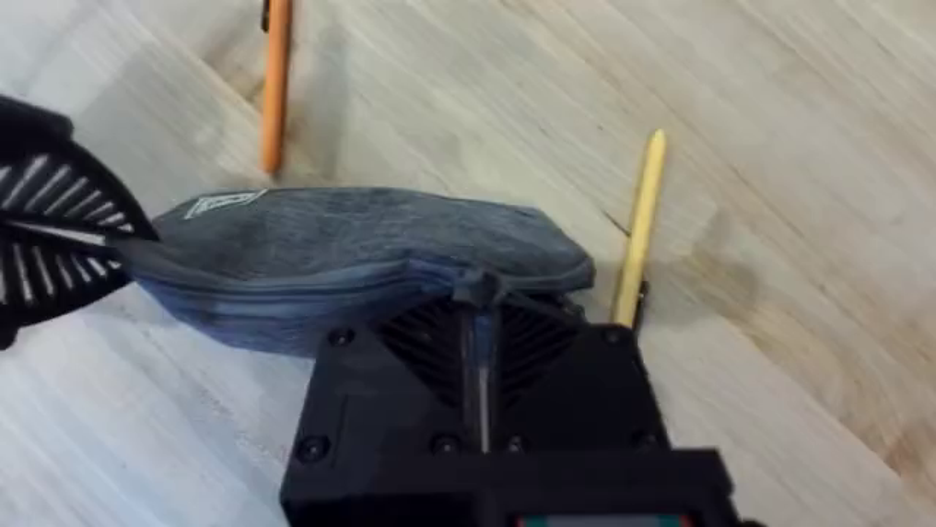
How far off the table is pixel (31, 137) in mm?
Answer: ~127 millimetres
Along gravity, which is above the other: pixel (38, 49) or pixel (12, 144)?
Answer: pixel (12, 144)
